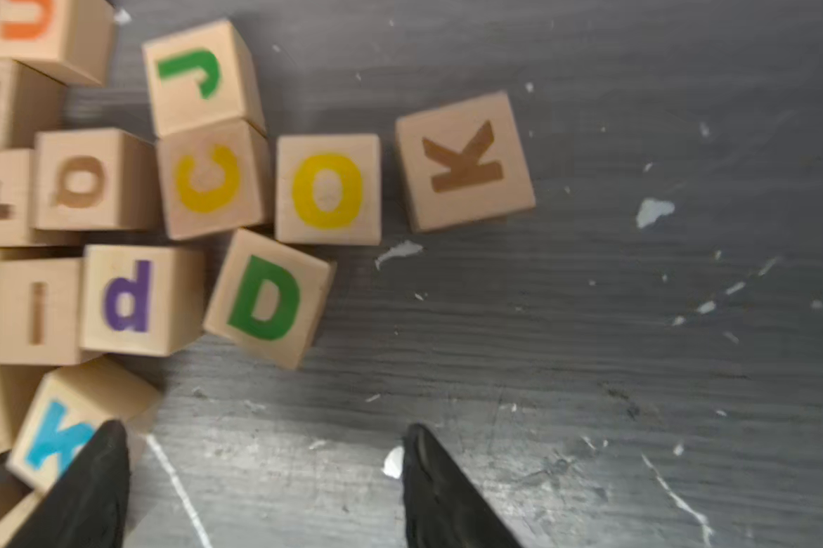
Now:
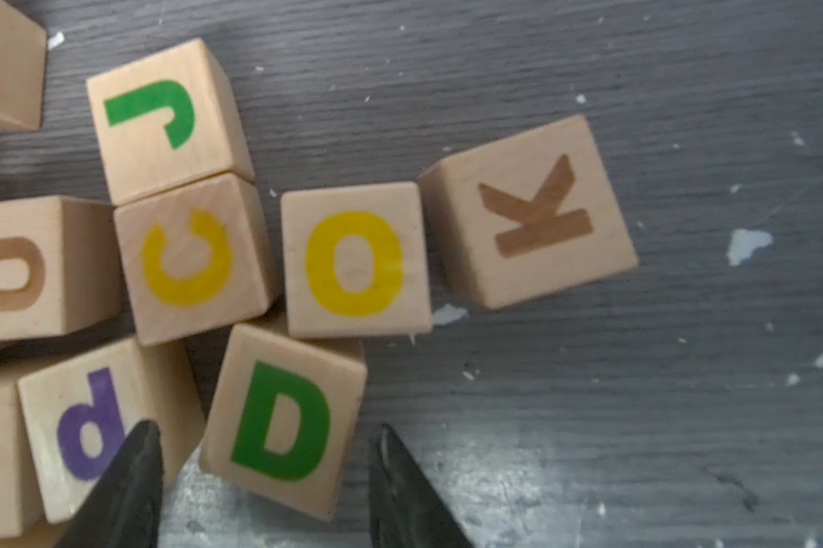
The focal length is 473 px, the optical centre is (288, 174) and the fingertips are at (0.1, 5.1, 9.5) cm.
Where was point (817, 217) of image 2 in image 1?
[713, 193]
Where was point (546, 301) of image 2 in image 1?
[485, 245]
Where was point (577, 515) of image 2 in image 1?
[495, 410]
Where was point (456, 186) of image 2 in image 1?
[406, 139]
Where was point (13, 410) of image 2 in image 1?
[77, 277]
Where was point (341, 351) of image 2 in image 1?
[313, 254]
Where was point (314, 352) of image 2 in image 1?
[293, 252]
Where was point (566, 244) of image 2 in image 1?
[482, 186]
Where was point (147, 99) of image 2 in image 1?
[187, 62]
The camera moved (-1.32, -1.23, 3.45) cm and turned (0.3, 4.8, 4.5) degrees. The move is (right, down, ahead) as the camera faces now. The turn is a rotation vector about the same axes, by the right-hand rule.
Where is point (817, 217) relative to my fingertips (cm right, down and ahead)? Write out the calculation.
Same point in image 1: (713, 193)
Lens distortion: small
Without the rotation = (713, 193) rotated by (-0.3, -4.8, -4.5) degrees = (647, 164)
Shift in x = 647 − 817 = -170 px
Pixels from centre = 647 − 288 = 359 px
Depth = (focal length × move right − pixels from centre × move ahead) / shift = (473 × (-1.32) − 359 × 3.45) / (-170) = (-624.36 − 1238.55) / (-170) = -1862.91 / (-170) = 11.0 cm
Right of the camera = (x − centre x) × depth / focal length = (817 − 288) × 11.0 / 473 = 12.3 cm
Down from the camera = (y − centre y) × depth / focal length = (217 − 174) × 11.0 / 473 = 1.0 cm
Offset = (right, down, depth) − fingertips = (12.3, 1.0, 11.0) − (0.1, 5.1, 9.5) = (12.2, -4.1, 1.5) cm
Between the fingers? no
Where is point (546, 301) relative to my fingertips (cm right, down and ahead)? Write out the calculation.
Same point in image 1: (485, 245)
Lens distortion: small
Without the rotation = (485, 245) rotated by (-0.3, -4.8, -4.5) degrees = (445, 232)
Shift in x = 445 − 546 = -101 px
Pixels from centre = 445 − 288 = 157 px
Depth = (focal length × move right − pixels from centre × move ahead) / shift = (473 × (-1.32) − 157 × 3.45) / (-101) = (-624.36 − 541.65) / (-101) = -1166.01 / (-101) = 11.5 cm
Right of the camera ≈ 6.2 cm
Down from the camera ≈ 2.9 cm
Offset = (right, down, depth) − fingertips = (6.2, 2.9, 11.5) − (0.1, 5.1, 9.5) = (6.1, -2.2, 2.0) cm
Between the fingers? no
